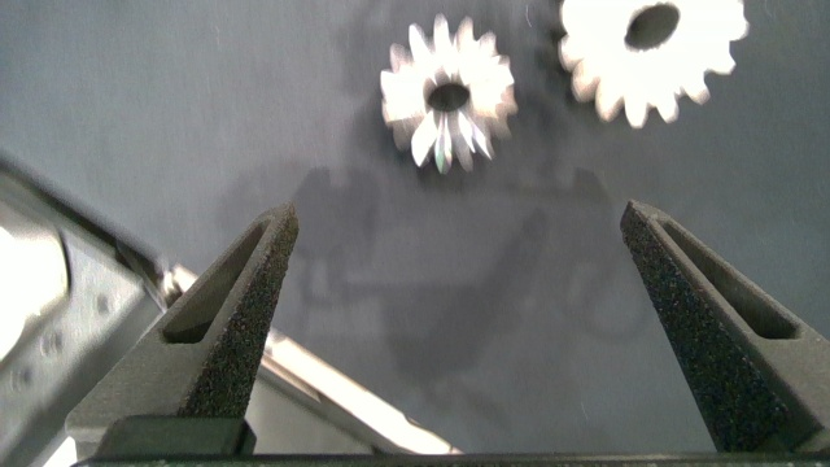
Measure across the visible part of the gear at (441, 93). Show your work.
Real size ≈ 4.0 cm
Edge pixels: (384, 101), (511, 84)
Size in the image = √((511 - 384)² + (101 - 84)²) = 128 px
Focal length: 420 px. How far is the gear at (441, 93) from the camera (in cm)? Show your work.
Depth = focal length × real size / size in the image = 420 × 4.0 / 128 = 13.1 cm
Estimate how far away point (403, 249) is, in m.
0.182
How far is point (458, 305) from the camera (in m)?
0.193
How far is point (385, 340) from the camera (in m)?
0.203
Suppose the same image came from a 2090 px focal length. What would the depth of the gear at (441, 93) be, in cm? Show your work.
Depth = focal length × real size / size in the image = 2090 × 4.0 / 128 = 65.3 cm
